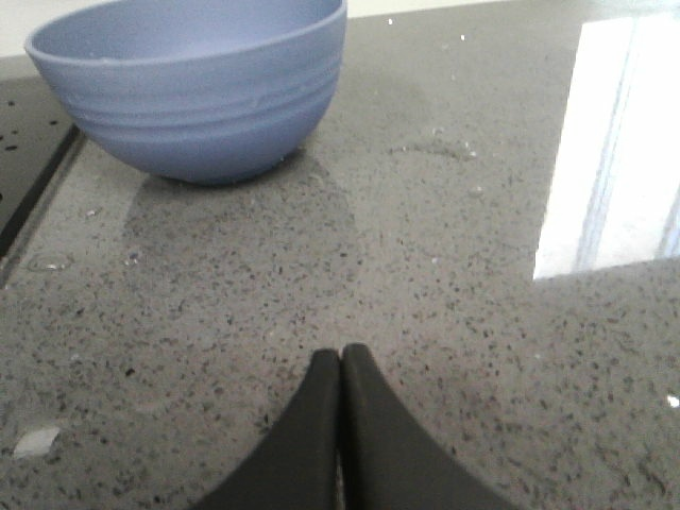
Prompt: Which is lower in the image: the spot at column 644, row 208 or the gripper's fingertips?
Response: the gripper's fingertips

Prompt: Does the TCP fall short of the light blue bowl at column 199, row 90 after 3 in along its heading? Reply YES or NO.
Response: YES

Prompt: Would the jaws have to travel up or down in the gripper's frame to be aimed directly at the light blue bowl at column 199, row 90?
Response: up

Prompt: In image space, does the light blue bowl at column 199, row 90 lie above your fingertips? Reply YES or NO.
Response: YES

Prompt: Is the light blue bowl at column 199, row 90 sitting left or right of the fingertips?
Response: left

